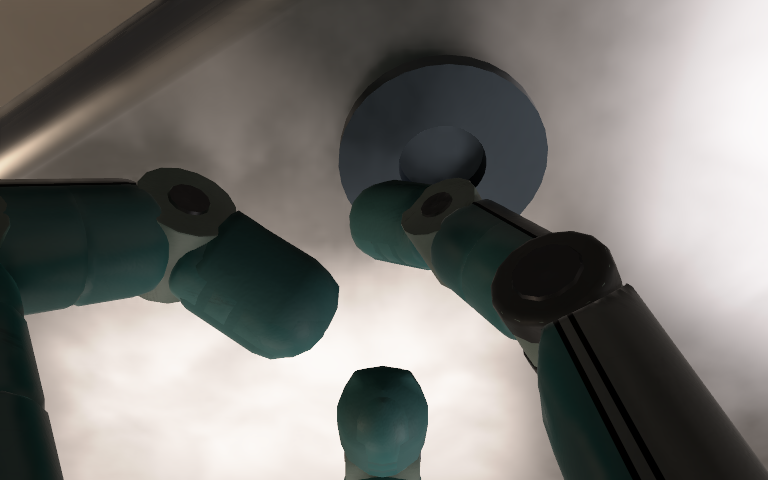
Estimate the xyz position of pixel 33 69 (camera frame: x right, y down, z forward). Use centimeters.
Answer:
(-60.9, -29.6, 101.0)

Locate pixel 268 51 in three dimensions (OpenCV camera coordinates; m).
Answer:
(-0.027, -0.043, 0.134)

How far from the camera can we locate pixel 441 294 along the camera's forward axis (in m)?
0.18

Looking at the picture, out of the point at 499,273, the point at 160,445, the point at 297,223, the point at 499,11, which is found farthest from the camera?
the point at 160,445

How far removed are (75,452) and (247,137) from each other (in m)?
0.16

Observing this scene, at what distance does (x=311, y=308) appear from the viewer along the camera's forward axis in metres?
0.09

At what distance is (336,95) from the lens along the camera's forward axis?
0.14 m

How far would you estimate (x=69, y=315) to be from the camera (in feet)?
0.61

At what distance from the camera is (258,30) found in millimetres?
131

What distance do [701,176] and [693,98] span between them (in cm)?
2.4

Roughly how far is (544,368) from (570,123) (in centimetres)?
8.9

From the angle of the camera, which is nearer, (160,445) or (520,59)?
(520,59)

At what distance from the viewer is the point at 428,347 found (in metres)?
0.19

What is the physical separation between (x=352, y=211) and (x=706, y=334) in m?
0.13

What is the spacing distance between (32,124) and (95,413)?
0.12 m

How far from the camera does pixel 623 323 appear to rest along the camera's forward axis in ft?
0.23

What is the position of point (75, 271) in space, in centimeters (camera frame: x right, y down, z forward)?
(-4.1, 0.4, 7.7)

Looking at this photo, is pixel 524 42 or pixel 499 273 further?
pixel 524 42

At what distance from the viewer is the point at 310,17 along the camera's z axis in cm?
12.9

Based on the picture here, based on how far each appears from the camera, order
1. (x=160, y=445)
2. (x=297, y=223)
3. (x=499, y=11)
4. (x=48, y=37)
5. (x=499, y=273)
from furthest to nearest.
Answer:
(x=48, y=37), (x=160, y=445), (x=297, y=223), (x=499, y=11), (x=499, y=273)

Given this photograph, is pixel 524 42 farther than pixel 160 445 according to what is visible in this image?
No

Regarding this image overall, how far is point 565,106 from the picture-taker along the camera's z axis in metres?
0.14

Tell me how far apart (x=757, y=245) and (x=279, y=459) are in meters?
0.18
